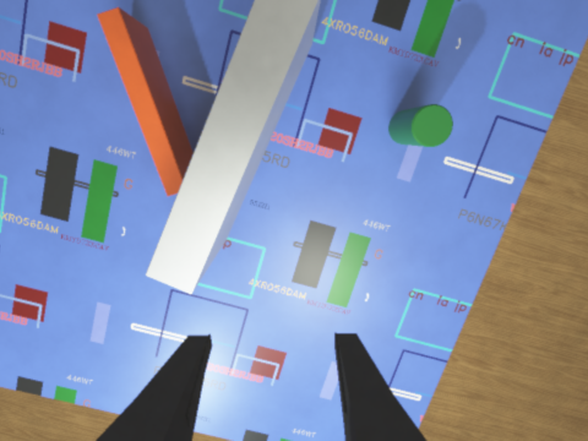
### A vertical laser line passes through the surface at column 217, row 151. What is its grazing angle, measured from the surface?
90 degrees

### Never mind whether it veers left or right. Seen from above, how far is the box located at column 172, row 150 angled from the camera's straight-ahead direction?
17 degrees

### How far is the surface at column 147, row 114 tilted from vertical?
90 degrees

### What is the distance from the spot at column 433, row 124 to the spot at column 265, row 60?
6 inches

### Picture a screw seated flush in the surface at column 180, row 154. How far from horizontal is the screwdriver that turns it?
1 degree

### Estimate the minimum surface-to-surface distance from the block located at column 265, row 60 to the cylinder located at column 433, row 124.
4 inches

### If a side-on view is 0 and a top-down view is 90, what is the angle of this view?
77 degrees

